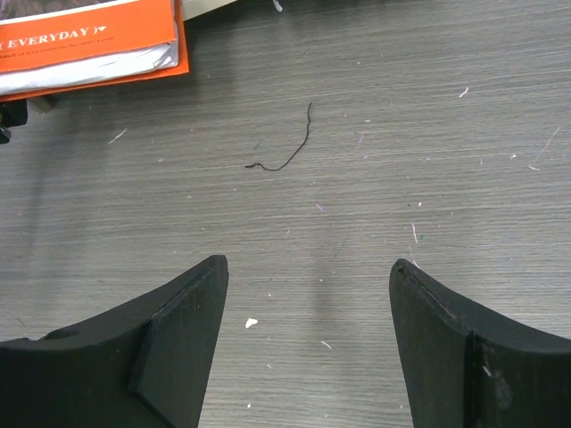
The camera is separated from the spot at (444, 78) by 0.340 m.
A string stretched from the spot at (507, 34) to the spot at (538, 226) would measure 0.183 m.
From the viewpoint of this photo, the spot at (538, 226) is 0.285 m away.
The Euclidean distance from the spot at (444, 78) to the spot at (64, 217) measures 0.389 m.
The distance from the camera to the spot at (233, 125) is 0.381 m.
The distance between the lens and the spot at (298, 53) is 0.387 m.
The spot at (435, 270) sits 0.295 m from the camera.
